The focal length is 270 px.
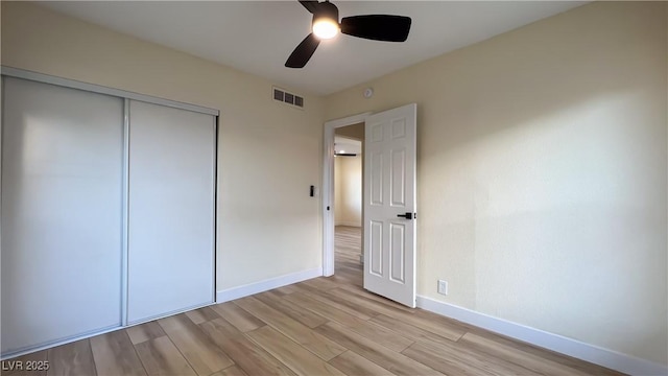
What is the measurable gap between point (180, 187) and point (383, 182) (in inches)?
82.6

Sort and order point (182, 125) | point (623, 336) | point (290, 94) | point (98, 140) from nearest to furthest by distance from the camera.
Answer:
point (623, 336), point (98, 140), point (182, 125), point (290, 94)

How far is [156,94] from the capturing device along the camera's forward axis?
2.48 metres

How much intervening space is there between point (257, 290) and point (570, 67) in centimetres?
355

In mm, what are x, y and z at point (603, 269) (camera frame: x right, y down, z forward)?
(1845, 560, 1849)

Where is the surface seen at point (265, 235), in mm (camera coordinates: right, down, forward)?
(-827, 574, 3270)

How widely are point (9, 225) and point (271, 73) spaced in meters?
2.52

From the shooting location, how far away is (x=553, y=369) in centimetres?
182

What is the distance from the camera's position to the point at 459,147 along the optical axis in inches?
99.5

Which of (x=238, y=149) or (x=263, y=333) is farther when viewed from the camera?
(x=238, y=149)

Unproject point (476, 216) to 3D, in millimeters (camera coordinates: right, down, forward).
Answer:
(1273, 256, 2416)

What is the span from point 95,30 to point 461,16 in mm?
2899

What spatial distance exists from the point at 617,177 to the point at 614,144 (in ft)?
0.72

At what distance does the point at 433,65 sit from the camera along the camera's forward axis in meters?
2.71

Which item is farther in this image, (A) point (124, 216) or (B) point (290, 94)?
(B) point (290, 94)

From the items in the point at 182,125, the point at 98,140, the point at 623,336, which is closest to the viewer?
the point at 623,336

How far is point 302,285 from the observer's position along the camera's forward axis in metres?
3.44

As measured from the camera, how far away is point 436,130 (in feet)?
8.80

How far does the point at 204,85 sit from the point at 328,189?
6.50 ft

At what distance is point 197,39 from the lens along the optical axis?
241cm

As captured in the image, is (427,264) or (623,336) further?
(427,264)

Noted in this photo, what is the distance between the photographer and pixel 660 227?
1.67m

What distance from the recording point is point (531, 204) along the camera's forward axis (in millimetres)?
2135
